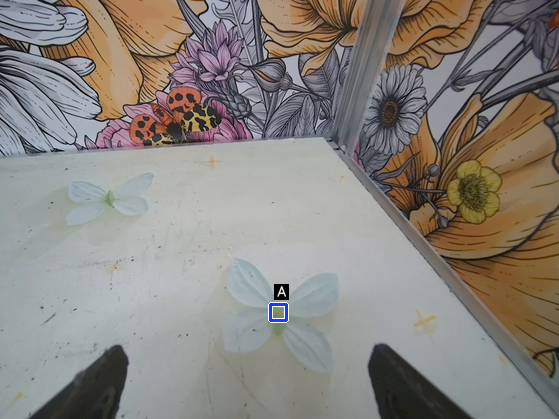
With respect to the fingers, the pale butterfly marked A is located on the right.
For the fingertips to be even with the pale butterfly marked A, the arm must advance 9.3cm.
